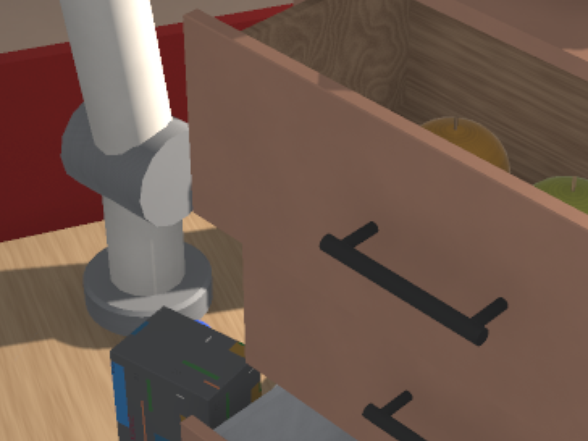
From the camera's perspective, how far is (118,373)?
1.161 metres

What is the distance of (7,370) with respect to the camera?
1.362 m

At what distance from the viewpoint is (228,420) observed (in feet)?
3.667

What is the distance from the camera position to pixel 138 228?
1.346 m

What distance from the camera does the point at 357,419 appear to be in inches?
40.38

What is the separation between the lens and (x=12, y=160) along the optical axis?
1.465m

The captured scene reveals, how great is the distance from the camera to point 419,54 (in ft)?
3.458

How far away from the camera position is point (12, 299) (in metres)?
1.445

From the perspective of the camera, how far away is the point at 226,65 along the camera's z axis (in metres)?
0.876
